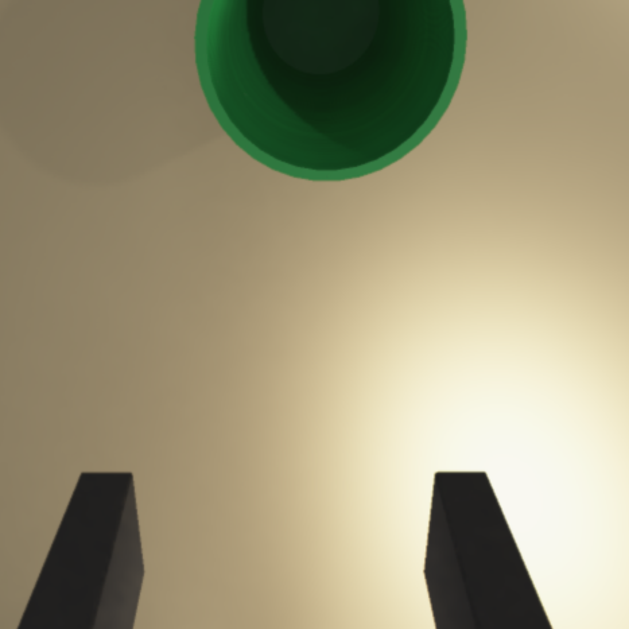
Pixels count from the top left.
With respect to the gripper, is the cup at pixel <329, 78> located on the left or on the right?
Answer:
Right
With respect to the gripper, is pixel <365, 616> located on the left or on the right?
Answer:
Right
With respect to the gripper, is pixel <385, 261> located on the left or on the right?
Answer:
Right
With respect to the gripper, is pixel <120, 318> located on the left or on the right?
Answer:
Left
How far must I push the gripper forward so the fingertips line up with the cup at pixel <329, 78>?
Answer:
189 mm
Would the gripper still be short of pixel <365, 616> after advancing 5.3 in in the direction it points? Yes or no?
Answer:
Yes
